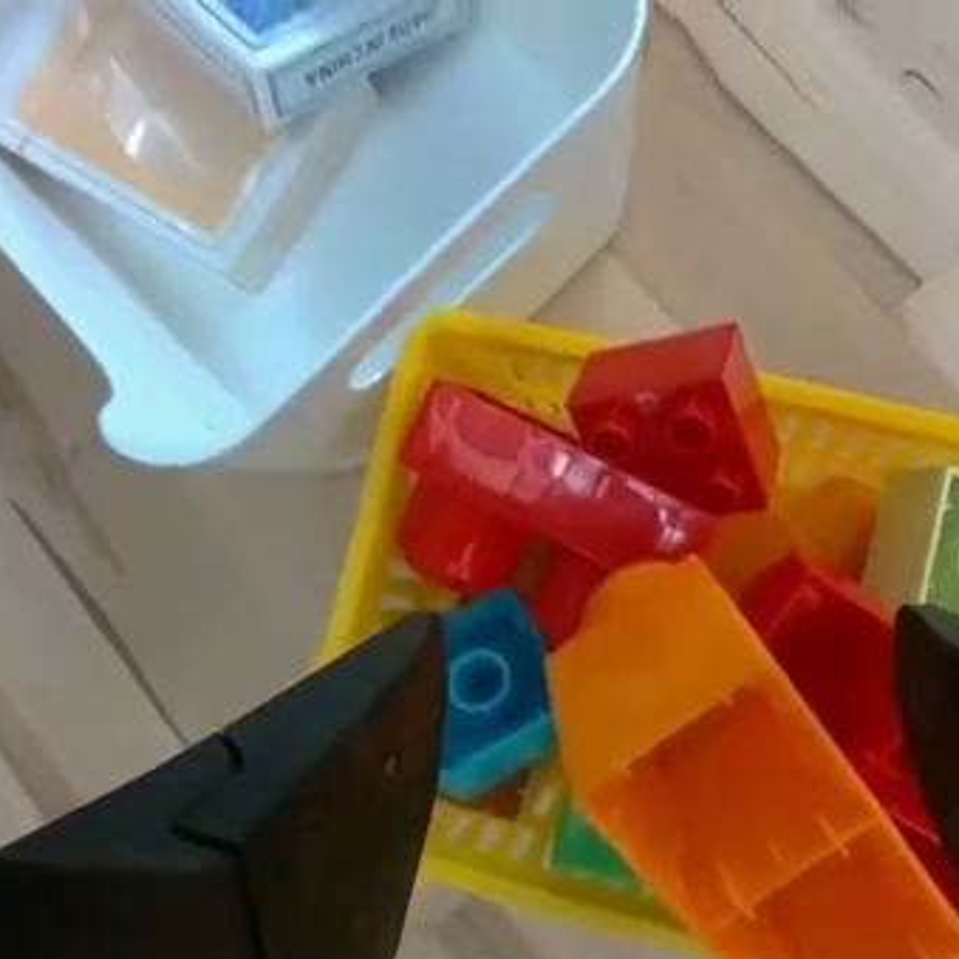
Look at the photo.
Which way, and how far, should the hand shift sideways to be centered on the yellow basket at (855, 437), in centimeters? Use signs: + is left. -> -4.1
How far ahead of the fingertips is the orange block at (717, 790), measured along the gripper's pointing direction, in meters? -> 0.005
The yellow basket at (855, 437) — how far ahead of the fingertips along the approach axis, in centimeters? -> 8.5
